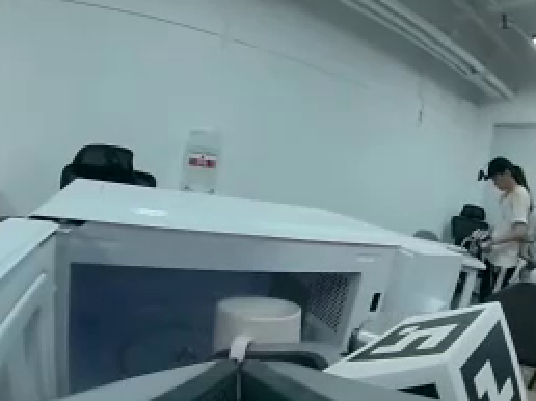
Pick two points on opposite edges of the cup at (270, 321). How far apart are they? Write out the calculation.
Physical span ≈ 7.7 cm
Opposite edges: (215, 325), (302, 319)
Span in pixels = √((302 − 215)² + (325 − 319)²) = 87 px
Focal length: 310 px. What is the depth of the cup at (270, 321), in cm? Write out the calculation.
Distance = focal length × physical span ÷ span in pixels = 310 × 7.7 ÷ 87 = 27.4 cm
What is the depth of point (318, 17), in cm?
255.6
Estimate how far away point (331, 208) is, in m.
2.876
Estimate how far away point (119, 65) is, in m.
2.062
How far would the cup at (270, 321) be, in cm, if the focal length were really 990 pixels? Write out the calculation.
Distance = focal length × physical span ÷ span in pixels = 990 × 7.7 ÷ 87 = 87.6 cm
